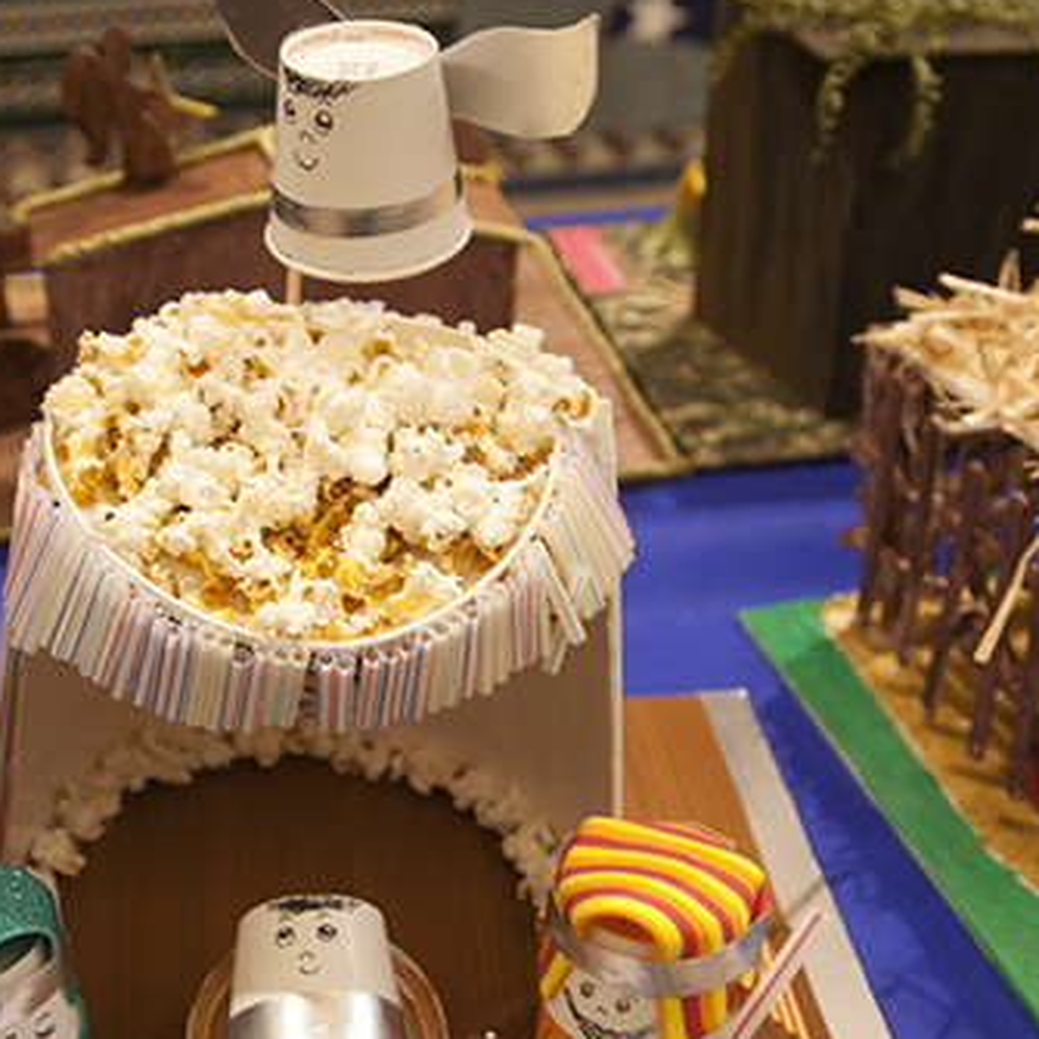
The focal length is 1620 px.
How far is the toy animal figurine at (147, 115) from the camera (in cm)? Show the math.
Edge pixels: (65, 60), (176, 169)
Real span ≈ 7.4 cm
Span in pixels = √((176 − 65)² + (169 − 60)²) = 156 px
Distance from the camera = focal length × real span / span in pixels = 1620 × 7.4 / 156 = 76.8 cm
